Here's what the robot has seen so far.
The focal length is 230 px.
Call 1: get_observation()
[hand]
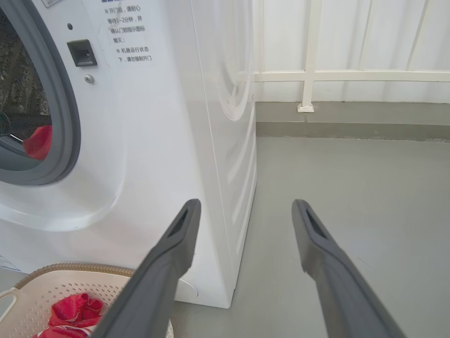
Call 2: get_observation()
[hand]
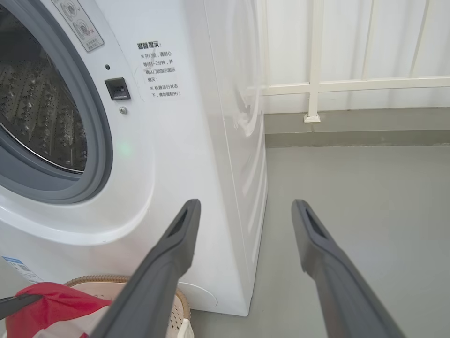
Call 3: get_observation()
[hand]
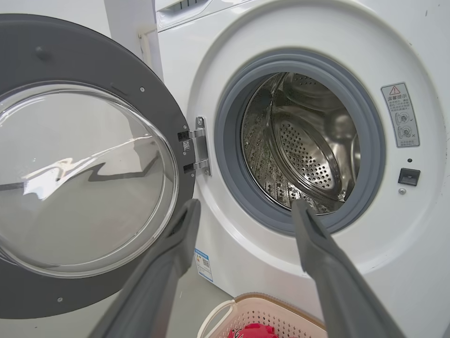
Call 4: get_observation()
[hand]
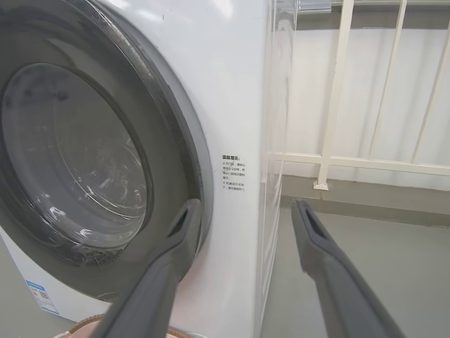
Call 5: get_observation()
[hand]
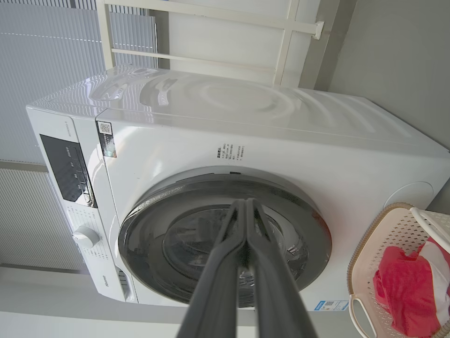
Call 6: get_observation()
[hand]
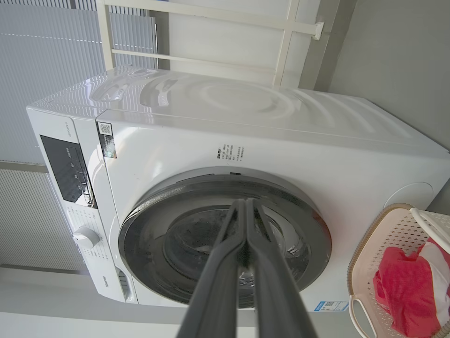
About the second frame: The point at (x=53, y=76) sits 67.3 centimetres from the camera.
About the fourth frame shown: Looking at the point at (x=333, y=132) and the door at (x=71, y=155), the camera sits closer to the door at (x=71, y=155).
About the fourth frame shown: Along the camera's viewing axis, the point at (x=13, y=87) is 37.4 centimetres out.
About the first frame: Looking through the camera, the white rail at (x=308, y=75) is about 104.0 centimetres away.
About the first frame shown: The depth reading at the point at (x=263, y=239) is 60.0 centimetres.
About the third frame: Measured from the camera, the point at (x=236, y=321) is 50.8 centimetres away.
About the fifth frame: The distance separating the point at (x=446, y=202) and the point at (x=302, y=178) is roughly 36.0 centimetres.
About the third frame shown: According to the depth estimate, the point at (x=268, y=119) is 82.7 centimetres from the camera.
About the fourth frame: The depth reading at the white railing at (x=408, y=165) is 105.3 centimetres.
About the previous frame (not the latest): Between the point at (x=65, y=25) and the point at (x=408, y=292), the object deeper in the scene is the point at (x=65, y=25).
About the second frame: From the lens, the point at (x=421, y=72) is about 98.5 centimetres away.
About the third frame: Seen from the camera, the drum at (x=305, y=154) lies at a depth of 79.2 centimetres.
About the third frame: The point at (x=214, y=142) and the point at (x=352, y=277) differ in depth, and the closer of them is the point at (x=352, y=277).
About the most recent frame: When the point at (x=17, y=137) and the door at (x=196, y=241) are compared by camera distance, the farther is the point at (x=17, y=137).
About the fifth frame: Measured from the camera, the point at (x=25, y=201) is 158.7 centimetres away.
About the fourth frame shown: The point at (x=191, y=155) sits 26.1 centimetres from the camera.
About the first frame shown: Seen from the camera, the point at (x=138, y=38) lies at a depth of 18.8 centimetres.
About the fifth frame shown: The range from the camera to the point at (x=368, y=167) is 41.6 centimetres.
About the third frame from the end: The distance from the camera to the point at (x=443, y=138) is 103.6 centimetres.
